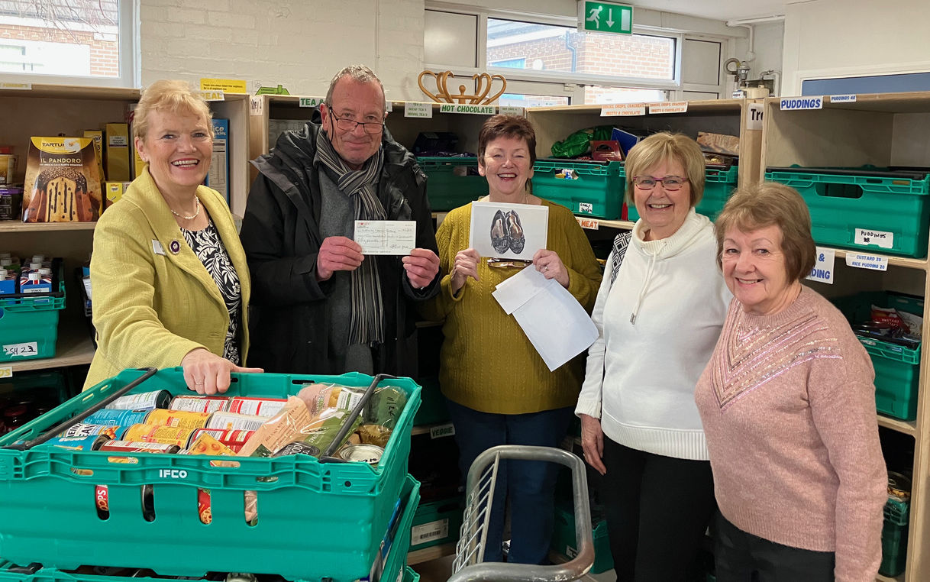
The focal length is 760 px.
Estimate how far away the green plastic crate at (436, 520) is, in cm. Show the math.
Edge pixels: (459, 495), (410, 551)
Physical span ≈ 30.2 cm
Apparent span = √((459 − 410)² + (551 − 495)²) = 74 px
Depth = focal length × physical span ÷ apparent span = 760 × 30.2 ÷ 74 = 310.2 cm
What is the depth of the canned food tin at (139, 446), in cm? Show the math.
Edge pixels: (102, 445), (179, 448)
Physical span ≈ 11.7 cm
Apparent span = √((179 − 102)² + (448 − 445)²) = 77 px
Depth = focal length × physical span ÷ apparent span = 760 × 11.7 ÷ 77 = 115.5 cm
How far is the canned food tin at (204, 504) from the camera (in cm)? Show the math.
Edge pixels: (203, 488), (205, 524)
Physical span ≈ 5.1 cm
Apparent span = √((205 − 203)² + (524 − 488)²) = 36 px
Depth = focal length × physical span ÷ apparent span = 760 × 5.1 ÷ 36 = 107.7 cm
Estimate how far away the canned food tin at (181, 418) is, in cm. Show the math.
Edge pixels: (147, 416), (207, 421)
Physical span ≈ 10.1 cm
Apparent span = √((207 − 147)² + (421 − 416)²) = 60 px
Depth = focal length × physical span ÷ apparent span = 760 × 10.1 ÷ 60 = 127.9 cm
